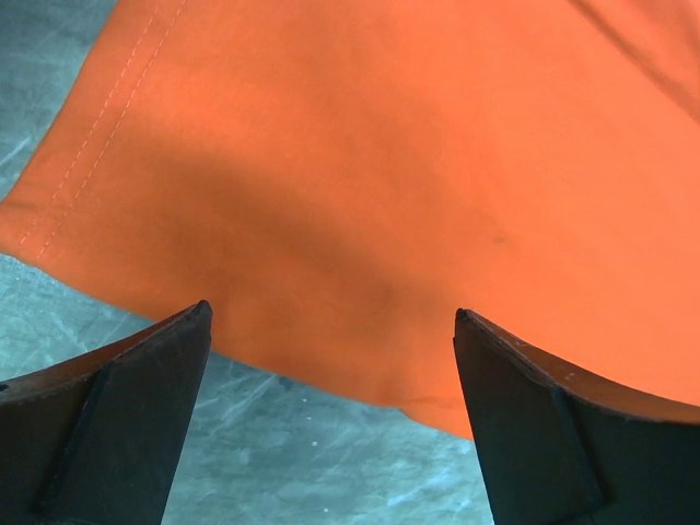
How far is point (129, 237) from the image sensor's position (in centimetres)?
15.9

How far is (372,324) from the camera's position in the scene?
0.207 metres

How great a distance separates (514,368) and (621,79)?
0.680 feet

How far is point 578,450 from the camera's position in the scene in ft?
0.228

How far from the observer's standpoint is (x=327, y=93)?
0.172 meters

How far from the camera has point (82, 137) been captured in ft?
0.480

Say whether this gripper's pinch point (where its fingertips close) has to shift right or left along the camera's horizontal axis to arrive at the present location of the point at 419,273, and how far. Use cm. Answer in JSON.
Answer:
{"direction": "right", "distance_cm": 4.1}

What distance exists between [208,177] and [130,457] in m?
0.103

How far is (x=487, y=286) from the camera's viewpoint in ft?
0.744

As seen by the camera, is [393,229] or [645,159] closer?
[393,229]

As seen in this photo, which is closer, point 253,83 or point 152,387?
point 152,387

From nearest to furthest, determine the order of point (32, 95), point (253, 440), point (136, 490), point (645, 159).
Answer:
point (136, 490), point (32, 95), point (253, 440), point (645, 159)

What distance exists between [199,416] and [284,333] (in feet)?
0.172

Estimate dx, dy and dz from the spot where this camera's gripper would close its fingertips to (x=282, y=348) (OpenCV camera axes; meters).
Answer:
(-0.024, 0.020, 0.044)

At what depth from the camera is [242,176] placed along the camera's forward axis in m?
0.168

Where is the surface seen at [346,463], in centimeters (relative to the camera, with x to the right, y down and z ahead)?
(-0.1, 10.4, 22.4)

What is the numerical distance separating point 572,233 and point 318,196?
0.150m

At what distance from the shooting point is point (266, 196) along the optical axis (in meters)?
0.174

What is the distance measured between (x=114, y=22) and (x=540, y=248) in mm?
218

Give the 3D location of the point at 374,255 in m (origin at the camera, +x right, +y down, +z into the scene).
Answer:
(0.012, -0.005, 0.198)

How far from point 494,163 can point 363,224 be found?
7.4cm

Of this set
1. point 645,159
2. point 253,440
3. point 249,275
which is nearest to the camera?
point 249,275

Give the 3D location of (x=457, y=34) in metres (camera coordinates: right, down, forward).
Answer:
(0.048, -0.101, 0.185)

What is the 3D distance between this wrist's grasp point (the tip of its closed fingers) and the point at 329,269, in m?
0.046

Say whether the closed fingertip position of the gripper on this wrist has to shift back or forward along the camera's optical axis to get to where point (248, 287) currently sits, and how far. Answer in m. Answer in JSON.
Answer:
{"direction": "forward", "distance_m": 0.031}

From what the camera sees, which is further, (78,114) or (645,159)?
(645,159)

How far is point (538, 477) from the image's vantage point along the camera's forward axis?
0.084 meters
